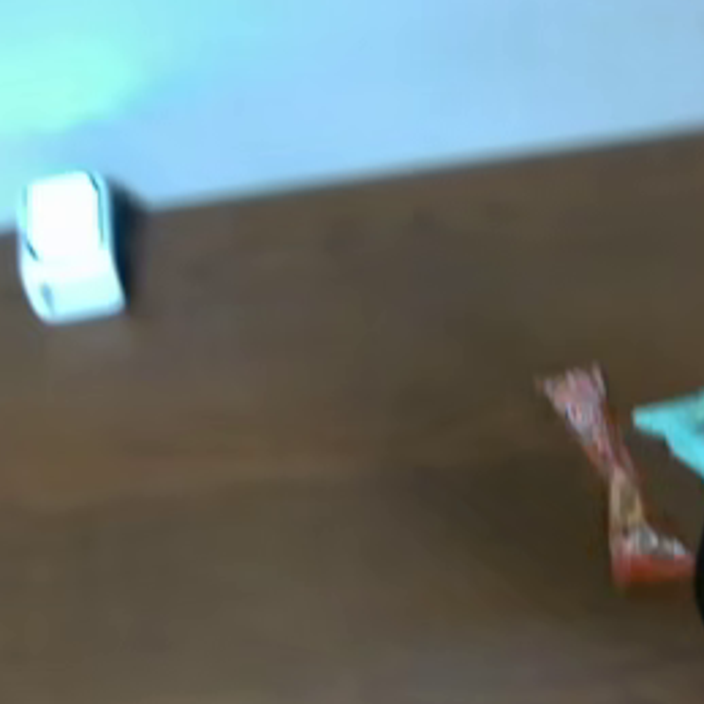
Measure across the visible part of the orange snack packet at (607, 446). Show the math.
True span ~ 16.9 cm
Edges: (579, 372), (657, 580)
Span in the image = sqrt((657 - 579)**2 + (580 - 372)**2) = 222 px
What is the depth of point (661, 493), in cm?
62.2
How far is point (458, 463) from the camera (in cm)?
67.1
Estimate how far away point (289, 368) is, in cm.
76.7
